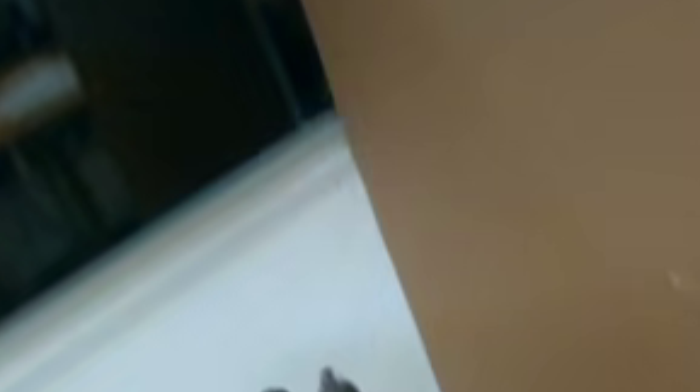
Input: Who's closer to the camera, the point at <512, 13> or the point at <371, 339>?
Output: point at <512, 13>
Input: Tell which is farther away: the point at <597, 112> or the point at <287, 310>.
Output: point at <287, 310>
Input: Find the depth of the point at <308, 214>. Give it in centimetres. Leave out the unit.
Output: 64.7
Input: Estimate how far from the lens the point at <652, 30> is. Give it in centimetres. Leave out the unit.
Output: 33.4
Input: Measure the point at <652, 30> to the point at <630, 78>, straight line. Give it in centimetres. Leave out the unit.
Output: 2.9
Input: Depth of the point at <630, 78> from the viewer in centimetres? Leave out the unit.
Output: 35.7
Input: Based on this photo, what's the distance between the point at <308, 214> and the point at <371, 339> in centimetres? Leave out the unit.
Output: 14.5
